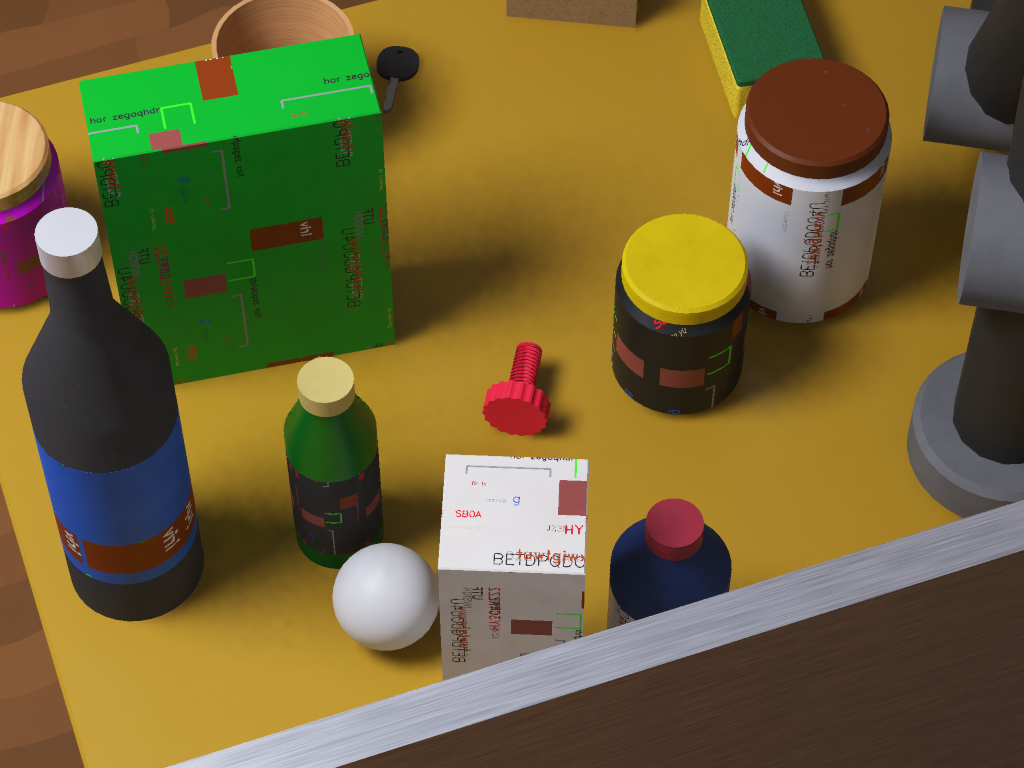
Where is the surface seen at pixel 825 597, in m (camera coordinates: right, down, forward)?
(0.114, 0.078, 0.990)

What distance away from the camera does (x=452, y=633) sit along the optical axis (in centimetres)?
136.5

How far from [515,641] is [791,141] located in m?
0.346

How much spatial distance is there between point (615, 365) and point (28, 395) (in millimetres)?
380

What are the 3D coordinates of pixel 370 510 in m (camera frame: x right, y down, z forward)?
(-0.079, 0.070, 1.505)

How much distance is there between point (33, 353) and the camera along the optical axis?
1.369m

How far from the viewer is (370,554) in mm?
1478

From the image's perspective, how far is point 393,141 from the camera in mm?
1722

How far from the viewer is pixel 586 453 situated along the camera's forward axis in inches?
62.34

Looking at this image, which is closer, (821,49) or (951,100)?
(951,100)

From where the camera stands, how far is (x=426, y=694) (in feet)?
3.170

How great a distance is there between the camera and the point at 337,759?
951 mm

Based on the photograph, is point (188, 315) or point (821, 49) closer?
point (188, 315)

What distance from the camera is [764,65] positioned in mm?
1710

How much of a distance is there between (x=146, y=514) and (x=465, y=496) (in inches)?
7.77

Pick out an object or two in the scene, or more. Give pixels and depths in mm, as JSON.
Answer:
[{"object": "box", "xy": [510, 558], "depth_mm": 1318}, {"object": "jar", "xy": [681, 314], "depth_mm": 1518}]

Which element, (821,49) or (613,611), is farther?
(821,49)

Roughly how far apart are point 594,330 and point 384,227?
0.548 ft
